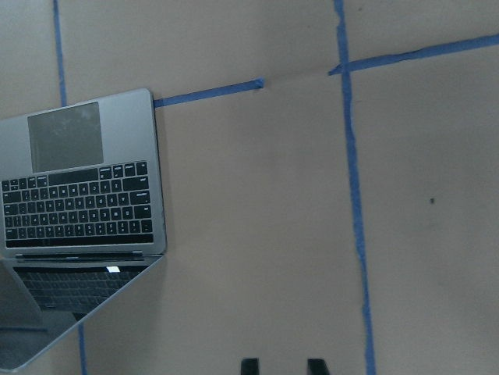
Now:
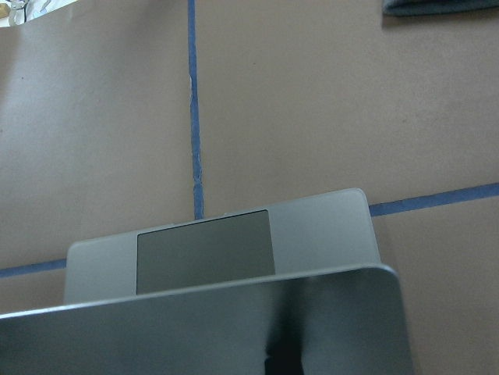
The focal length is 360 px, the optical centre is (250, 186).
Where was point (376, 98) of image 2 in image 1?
[168, 18]
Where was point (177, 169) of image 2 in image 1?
[49, 70]
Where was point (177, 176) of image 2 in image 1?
[49, 76]
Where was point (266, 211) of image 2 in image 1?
[97, 103]
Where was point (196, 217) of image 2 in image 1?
[62, 104]
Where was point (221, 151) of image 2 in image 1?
[75, 56]
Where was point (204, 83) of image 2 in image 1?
out of view
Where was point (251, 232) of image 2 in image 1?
[89, 118]
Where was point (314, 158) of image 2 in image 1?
[128, 65]
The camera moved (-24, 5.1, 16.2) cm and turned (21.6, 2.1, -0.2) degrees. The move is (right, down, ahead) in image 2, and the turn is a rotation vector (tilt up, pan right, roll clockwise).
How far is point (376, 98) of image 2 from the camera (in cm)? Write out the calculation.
Same point in image 1: (168, 18)
Lens distortion: small
With the camera's turn undone = (168, 18) rotated by (-21.6, -2.1, 0.2) degrees = (162, 164)
Disparity in x = 162 - 376 = -214 px
Pixels from centre = 162 - 250 = -88 px
Depth = (focal length * move right - pixels from centre * move ahead) / disparity = (360 * (-24) - (-88) * 16.2) / (-214) = (-8640 - (-1425.6)) / (-214) = -7214.4 / (-214) = 33.7 cm
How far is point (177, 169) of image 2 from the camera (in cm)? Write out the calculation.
Same point in image 1: (49, 70)
Lens distortion: small
With the camera's turn undone = (49, 70) rotated by (-21.6, -2.1, 0.2) degrees = (41, 208)
Disparity in x = 41 - 177 = -136 px
Pixels from centre = 41 - 250 = -209 px
Depth = (focal length * move right - pixels from centre * move ahead) / disparity = (360 * (-24) - (-209) * 16.2) / (-136) = (-8640 - (-3385.8)) / (-136) = -5254.2 / (-136) = 38.6 cm
